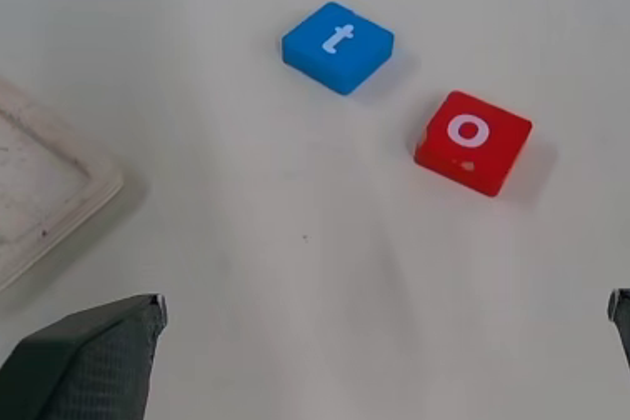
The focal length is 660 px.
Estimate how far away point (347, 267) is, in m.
0.20
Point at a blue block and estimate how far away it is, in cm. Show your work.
Position in the image: (337, 45)
Edges: (299, 27), (376, 69)
Size in the image = √((376 − 299)² + (69 − 27)²) = 88 px
Physical size ≈ 3.3 cm
Depth = focal length × physical size ÷ size in the image = 660 × 3.3 ÷ 88 = 24.8 cm
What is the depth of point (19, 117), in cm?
22.7
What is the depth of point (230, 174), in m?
0.22
